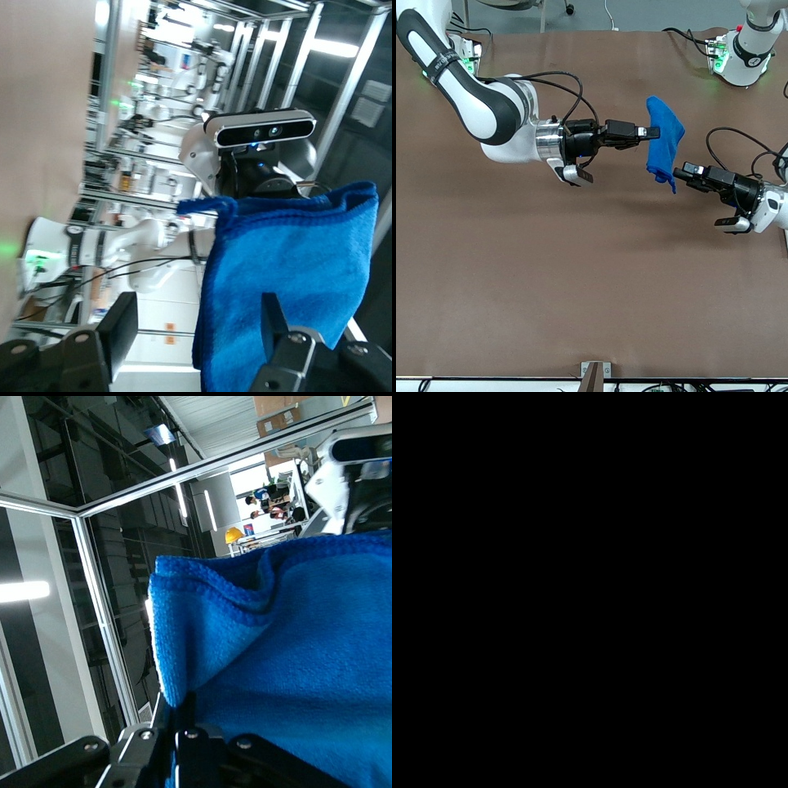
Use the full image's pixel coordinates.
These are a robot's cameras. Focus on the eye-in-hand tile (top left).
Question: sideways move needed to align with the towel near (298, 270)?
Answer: Best guess: 5.8 cm to the right.

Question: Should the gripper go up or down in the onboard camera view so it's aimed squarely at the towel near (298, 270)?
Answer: Up, in the image.

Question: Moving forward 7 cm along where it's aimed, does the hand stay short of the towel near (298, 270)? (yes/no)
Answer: no

